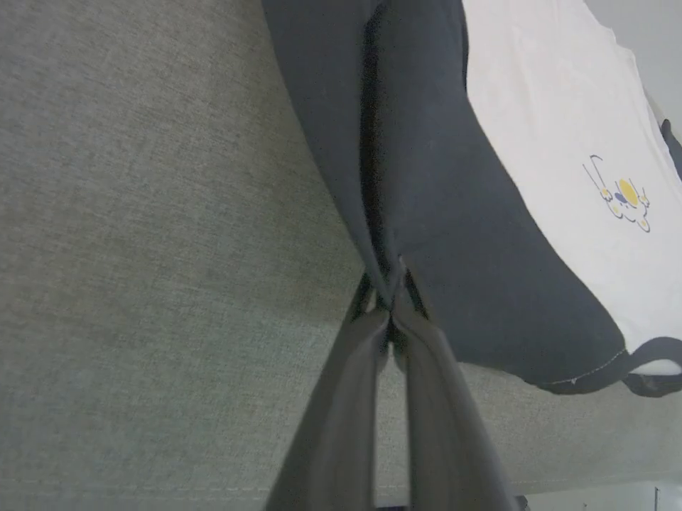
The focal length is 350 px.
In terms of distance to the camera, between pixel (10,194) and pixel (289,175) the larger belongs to pixel (289,175).
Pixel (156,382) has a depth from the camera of five inches.
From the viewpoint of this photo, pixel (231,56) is six inches away.
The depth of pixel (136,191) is five inches.
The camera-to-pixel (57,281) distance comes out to five inches.
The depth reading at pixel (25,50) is five inches.
